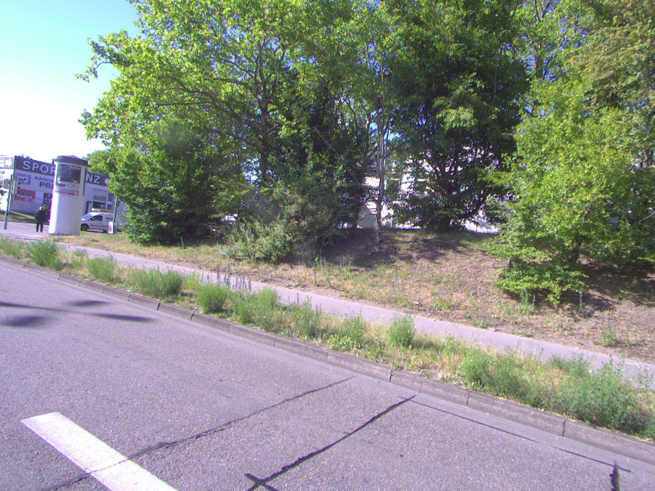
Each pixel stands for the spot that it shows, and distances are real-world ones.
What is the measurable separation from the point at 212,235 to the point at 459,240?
10594 millimetres

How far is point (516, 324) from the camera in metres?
8.52

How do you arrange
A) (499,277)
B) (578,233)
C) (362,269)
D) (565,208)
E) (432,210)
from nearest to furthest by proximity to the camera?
(565,208), (578,233), (499,277), (362,269), (432,210)

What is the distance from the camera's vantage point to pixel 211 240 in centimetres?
1757

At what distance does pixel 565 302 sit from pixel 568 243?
4.92 feet

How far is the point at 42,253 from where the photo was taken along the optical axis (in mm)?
11137

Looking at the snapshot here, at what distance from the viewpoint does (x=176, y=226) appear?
58.0 ft

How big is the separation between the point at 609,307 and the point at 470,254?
14.1 ft

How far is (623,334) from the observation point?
787 cm

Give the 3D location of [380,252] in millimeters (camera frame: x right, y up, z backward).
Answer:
(1817, -224, -13732)

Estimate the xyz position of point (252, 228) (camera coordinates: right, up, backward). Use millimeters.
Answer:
(-2808, 589, -15481)

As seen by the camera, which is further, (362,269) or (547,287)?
(362,269)

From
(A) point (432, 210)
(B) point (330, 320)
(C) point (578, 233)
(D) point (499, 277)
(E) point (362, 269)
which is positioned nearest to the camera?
(B) point (330, 320)

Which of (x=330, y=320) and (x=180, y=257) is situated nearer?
(x=330, y=320)

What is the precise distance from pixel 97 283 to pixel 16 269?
12.3 ft

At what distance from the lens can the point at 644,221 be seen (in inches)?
362

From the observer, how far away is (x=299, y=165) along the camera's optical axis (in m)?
15.9

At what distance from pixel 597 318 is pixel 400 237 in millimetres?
7391

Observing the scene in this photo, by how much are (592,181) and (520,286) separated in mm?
2816

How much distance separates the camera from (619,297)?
909 centimetres

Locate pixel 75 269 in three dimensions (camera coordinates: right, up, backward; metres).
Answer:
(-6.15, -0.58, -10.30)

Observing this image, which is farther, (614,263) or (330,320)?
(614,263)

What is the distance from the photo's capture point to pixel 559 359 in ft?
18.9
